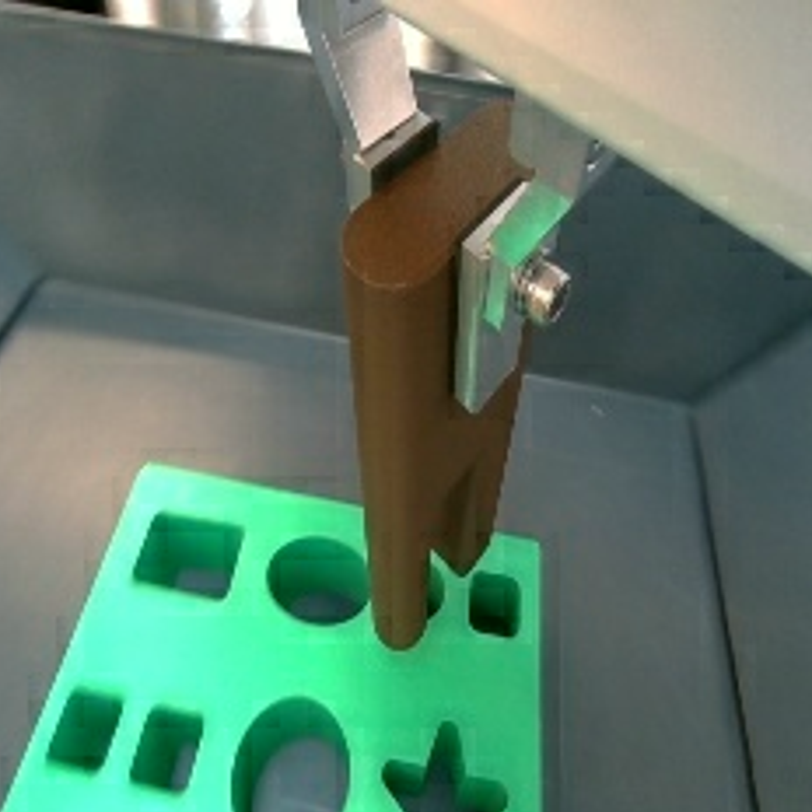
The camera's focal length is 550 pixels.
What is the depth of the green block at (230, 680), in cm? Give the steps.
Actual size: about 22.9 cm
Edges: (57, 680), (537, 680)
Size in pixels = 537 - 57 = 480 px
Depth = focal length * actual size / size in pixels = 550 * 22.9 / 480 = 26.2 cm
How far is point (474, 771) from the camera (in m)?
0.247
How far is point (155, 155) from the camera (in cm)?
38.2
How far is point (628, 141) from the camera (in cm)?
7.3
